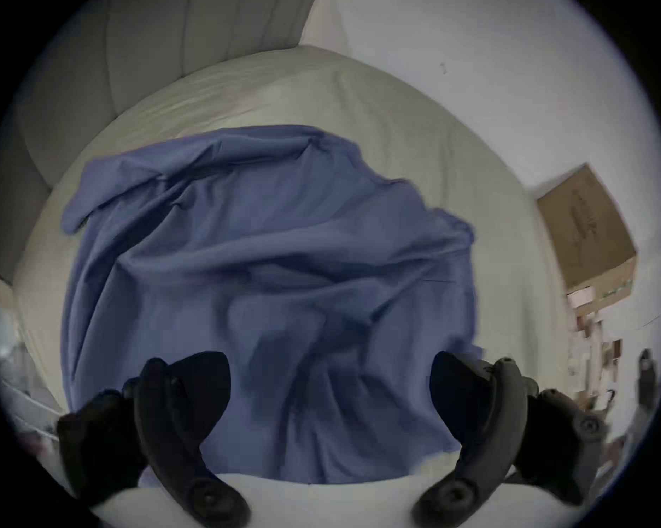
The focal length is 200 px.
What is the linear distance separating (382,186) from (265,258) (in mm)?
144

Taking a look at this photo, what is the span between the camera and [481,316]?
0.182 metres

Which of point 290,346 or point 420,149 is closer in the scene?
point 290,346

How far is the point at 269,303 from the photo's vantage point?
0.406ft

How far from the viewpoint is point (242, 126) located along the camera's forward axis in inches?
6.70

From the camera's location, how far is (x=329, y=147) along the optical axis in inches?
7.78

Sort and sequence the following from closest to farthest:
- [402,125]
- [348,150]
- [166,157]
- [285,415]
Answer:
[285,415]
[166,157]
[348,150]
[402,125]

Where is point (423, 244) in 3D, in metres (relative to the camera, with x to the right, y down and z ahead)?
(0.093, -0.019, 0.185)

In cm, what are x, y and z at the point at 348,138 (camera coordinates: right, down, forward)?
(2.2, -15.5, 21.7)

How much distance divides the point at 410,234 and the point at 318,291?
0.111m

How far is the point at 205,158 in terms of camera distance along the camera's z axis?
14.0 centimetres

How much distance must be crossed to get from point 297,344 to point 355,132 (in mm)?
256

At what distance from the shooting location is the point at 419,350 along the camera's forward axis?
0.141 m

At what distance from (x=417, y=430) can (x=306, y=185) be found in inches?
8.88

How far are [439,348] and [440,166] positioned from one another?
11.23 inches

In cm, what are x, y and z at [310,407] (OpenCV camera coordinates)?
(-1.3, 9.2, 10.7)

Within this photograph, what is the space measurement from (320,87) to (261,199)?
291 mm

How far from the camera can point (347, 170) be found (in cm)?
19.2

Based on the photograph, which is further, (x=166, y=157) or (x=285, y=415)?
(x=166, y=157)

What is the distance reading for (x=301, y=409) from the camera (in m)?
0.105

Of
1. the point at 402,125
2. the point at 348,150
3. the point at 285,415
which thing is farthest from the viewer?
the point at 402,125

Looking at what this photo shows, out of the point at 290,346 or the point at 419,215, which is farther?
the point at 419,215

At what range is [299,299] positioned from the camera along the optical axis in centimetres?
13.1
